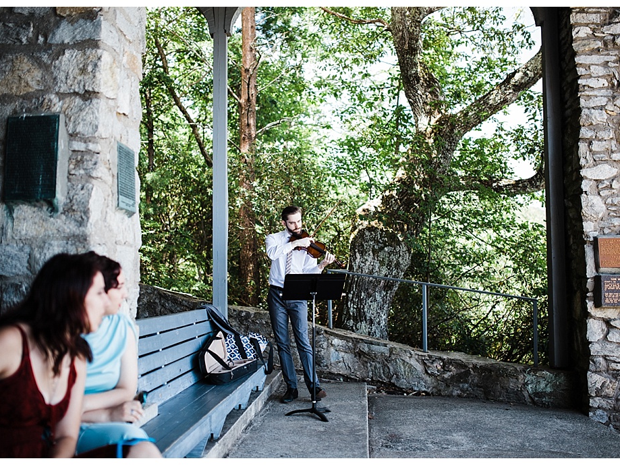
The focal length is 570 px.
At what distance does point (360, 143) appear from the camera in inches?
301

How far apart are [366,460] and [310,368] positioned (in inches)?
51.5

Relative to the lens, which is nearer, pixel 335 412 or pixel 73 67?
pixel 73 67

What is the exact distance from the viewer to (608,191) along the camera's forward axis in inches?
180

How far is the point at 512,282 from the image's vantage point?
24.6ft

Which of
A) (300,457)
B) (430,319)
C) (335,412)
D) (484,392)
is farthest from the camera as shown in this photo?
(430,319)

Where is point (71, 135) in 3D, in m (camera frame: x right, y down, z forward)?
(-1.12, -0.45, 2.66)

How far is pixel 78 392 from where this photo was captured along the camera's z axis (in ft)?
6.84

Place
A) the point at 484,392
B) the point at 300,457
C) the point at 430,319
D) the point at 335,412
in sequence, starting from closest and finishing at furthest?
the point at 300,457, the point at 335,412, the point at 484,392, the point at 430,319

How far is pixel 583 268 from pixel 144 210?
581 cm

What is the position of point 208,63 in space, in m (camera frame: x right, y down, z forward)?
(-1.56, -2.61, 8.76)

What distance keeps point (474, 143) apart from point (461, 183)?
555 millimetres

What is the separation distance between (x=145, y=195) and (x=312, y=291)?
5.26 m

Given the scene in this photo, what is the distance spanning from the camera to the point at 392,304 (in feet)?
23.8

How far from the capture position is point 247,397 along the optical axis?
12.5ft

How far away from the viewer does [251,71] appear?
329 inches

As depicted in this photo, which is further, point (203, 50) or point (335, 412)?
point (203, 50)

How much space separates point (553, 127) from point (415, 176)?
240 centimetres

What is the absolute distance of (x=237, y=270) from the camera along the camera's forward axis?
775cm

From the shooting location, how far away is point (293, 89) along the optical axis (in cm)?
860

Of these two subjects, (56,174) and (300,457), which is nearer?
(56,174)

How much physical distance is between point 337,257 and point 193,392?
4.30m

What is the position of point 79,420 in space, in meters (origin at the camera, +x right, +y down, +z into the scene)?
(-0.84, 0.69, 2.08)
